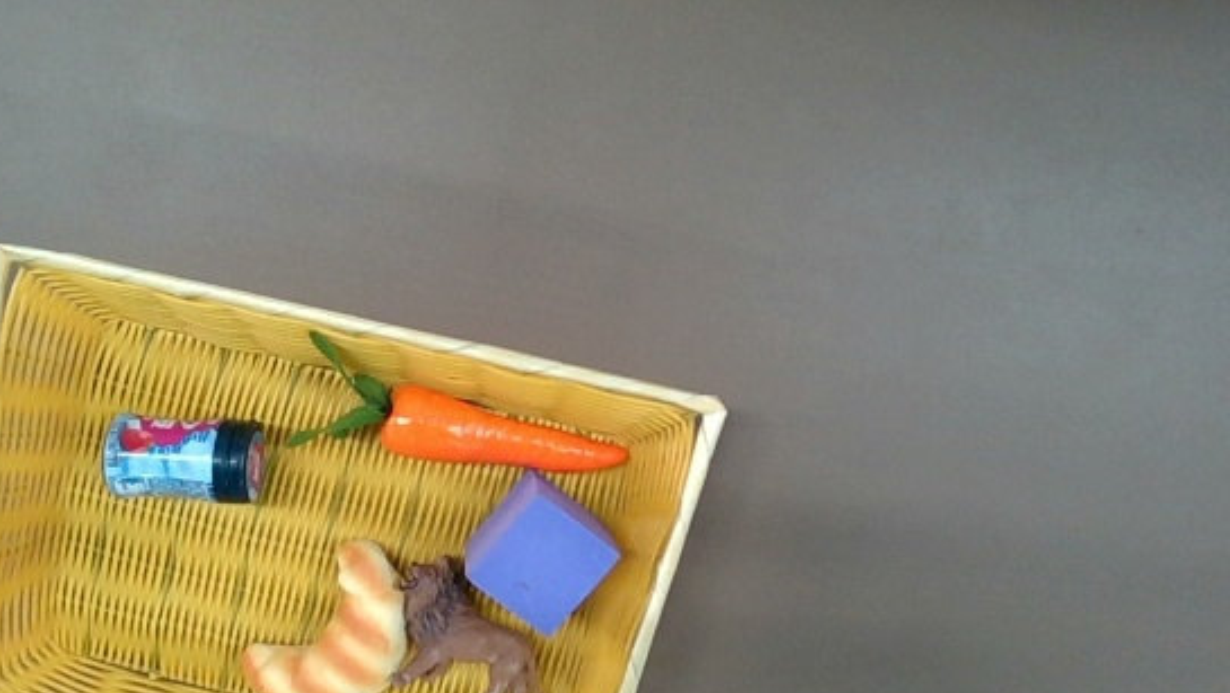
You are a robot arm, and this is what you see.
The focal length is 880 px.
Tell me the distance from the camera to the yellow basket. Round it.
21 inches
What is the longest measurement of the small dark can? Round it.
3 inches
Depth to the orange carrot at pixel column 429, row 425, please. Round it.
19 inches
